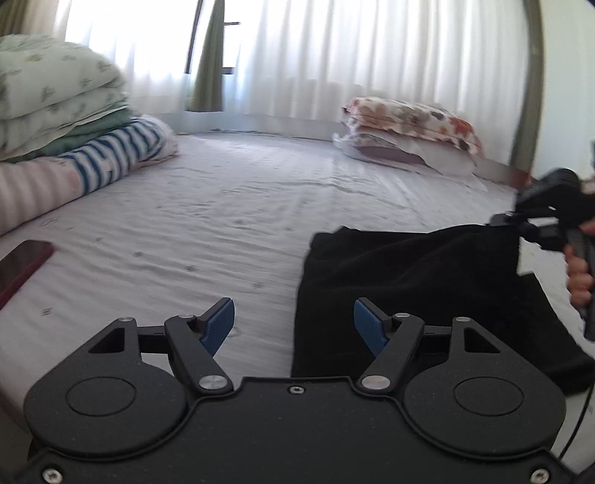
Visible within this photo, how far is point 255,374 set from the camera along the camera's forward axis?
0.626 feet

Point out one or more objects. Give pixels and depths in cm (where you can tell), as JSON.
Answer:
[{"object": "white bed sheet", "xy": [230, 209], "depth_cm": 48.9}, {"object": "dark red phone", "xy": [22, 261]}, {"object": "black pants", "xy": [416, 276]}]

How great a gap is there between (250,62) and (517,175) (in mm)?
1959

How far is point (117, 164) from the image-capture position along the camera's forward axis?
1.909 feet

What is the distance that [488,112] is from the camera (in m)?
1.389

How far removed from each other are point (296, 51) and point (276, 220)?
1.473 metres

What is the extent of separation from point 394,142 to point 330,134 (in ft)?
1.863

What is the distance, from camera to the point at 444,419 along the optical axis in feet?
0.140

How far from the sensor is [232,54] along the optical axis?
1476 millimetres

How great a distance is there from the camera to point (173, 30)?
117.8 cm

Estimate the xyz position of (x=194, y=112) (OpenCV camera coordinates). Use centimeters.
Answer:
(-69.0, -81.6, 164.9)

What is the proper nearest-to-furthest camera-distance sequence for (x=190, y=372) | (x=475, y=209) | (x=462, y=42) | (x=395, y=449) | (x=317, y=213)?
1. (x=395, y=449)
2. (x=190, y=372)
3. (x=317, y=213)
4. (x=475, y=209)
5. (x=462, y=42)

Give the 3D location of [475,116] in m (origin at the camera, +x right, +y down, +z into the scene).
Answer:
(1.169, -0.769, 1.423)

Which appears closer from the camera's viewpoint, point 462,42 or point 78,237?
point 78,237

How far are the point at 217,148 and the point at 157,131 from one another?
397 millimetres

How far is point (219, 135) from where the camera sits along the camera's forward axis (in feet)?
4.953

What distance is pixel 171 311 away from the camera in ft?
0.783

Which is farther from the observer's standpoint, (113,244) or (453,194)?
(453,194)
